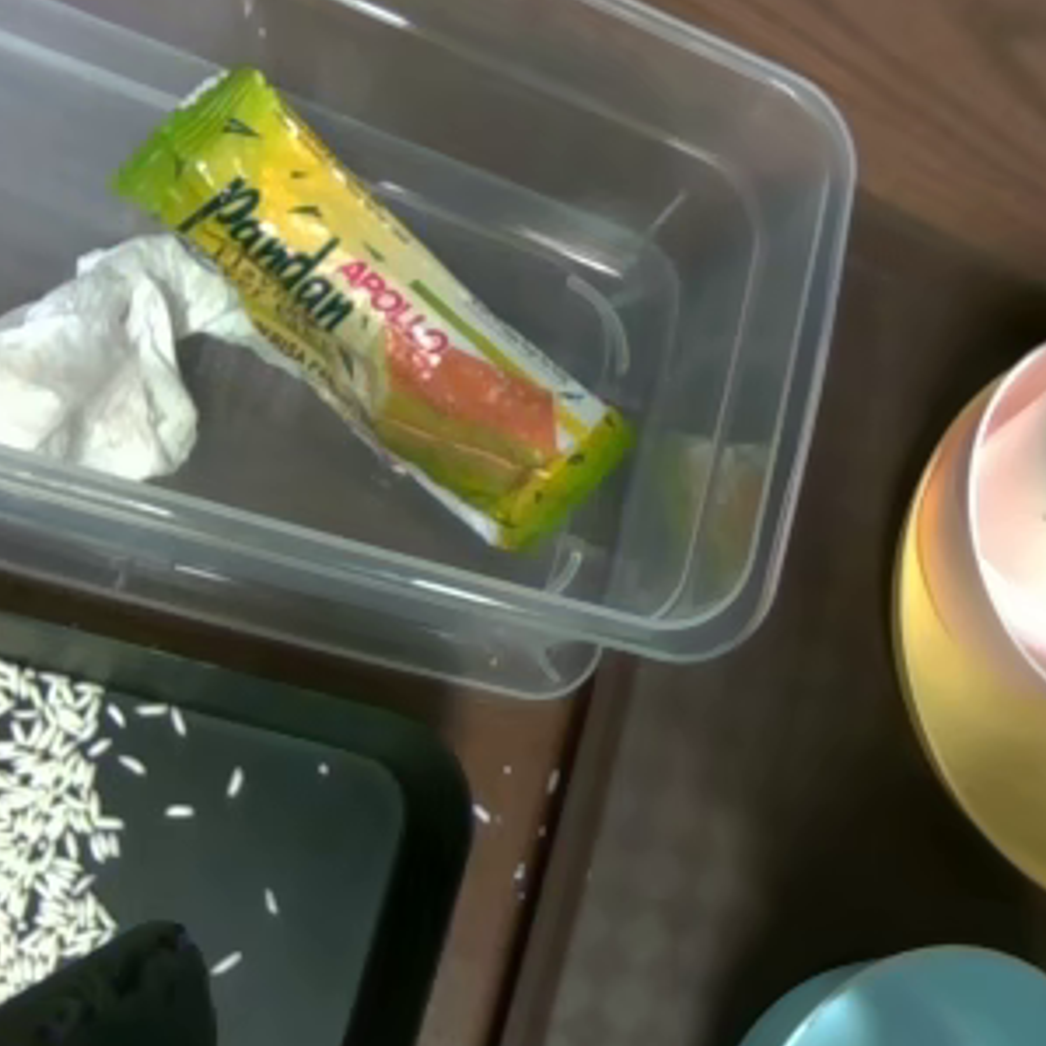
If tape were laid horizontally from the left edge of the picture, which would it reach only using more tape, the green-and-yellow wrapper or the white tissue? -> The green-and-yellow wrapper
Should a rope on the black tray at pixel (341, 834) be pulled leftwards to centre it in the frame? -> No
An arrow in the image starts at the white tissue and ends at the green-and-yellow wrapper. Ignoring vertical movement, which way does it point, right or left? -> Right
